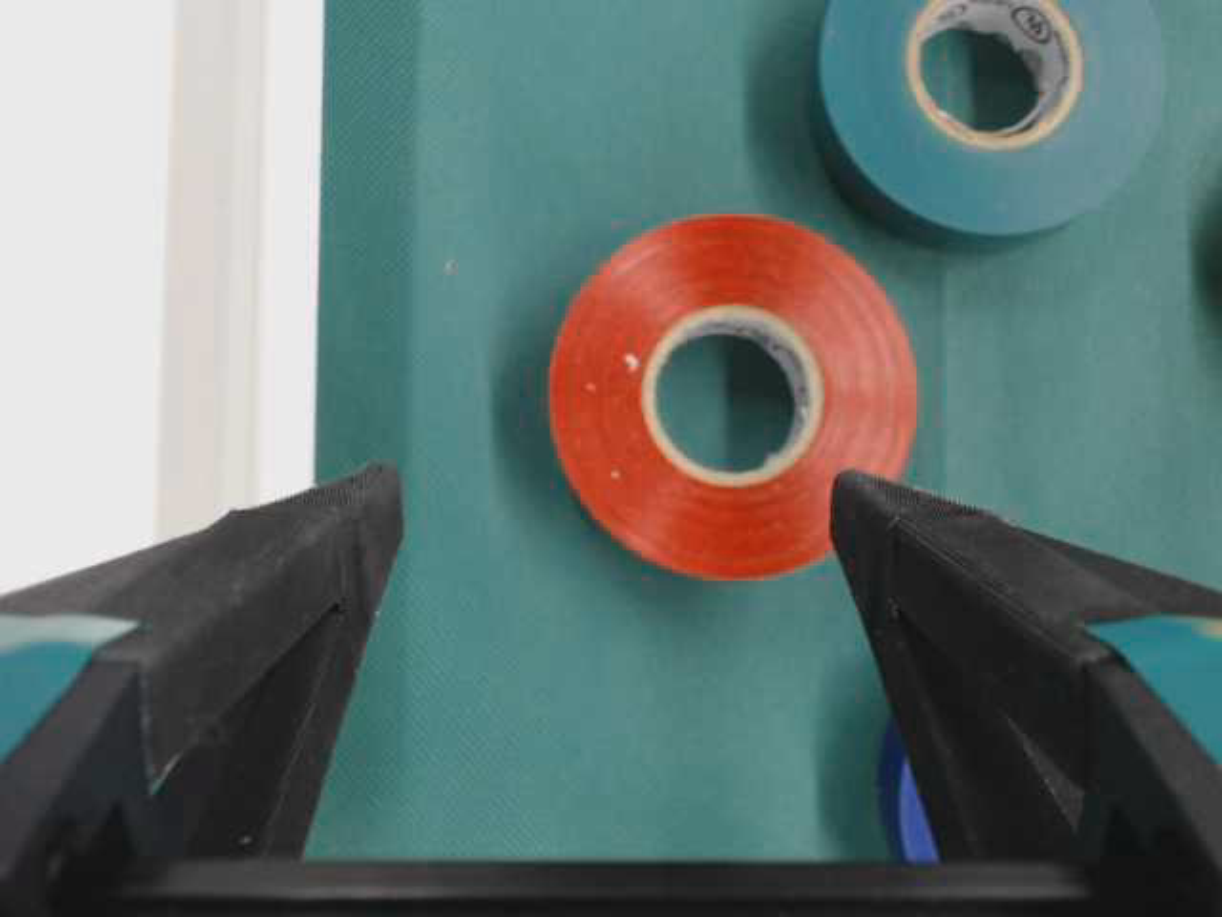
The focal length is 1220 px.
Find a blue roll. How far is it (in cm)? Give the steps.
Pixel: (936, 176)
Endpoints: (821, 119), (1159, 119)
Apparent size = 1159 - 821 = 338 px
Actual size ~ 7.2 cm
Depth = focal length * actual size / apparent size = 1220 * 7.2 / 338 = 26.0 cm
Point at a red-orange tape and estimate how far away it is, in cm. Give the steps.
Pixel: (757, 277)
Endpoints: (601, 523), (857, 266)
Apparent size = sqrt((857 - 601)**2 + (523 - 266)**2) = 363 px
Actual size ~ 7.4 cm
Depth = focal length * actual size / apparent size = 1220 * 7.4 / 363 = 24.9 cm
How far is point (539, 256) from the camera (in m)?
0.263
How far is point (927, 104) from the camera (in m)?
0.252
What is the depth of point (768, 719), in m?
0.257
